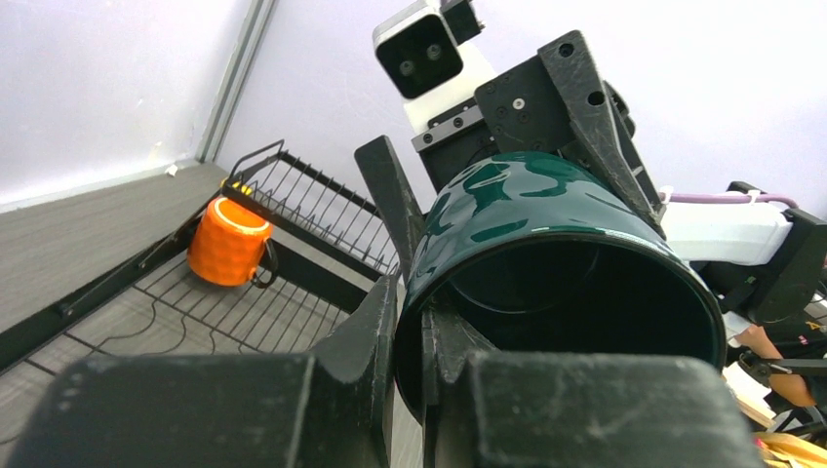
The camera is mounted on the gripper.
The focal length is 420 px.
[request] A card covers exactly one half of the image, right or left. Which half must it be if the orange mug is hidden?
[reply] Left
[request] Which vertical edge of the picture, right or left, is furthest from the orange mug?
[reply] Right
